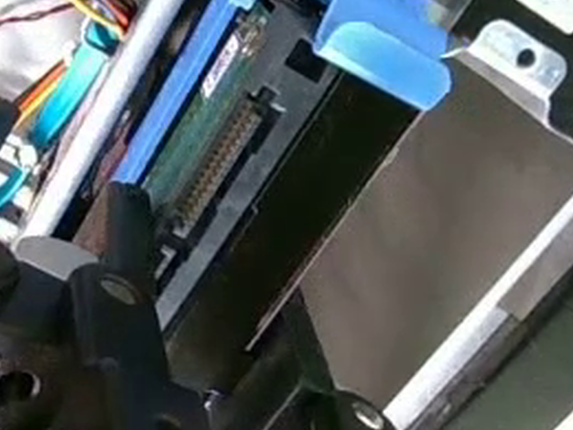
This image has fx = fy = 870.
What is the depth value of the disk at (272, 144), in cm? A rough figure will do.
14 centimeters
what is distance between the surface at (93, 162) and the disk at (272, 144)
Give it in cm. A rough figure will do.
5 centimeters
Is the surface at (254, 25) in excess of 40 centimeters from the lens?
no
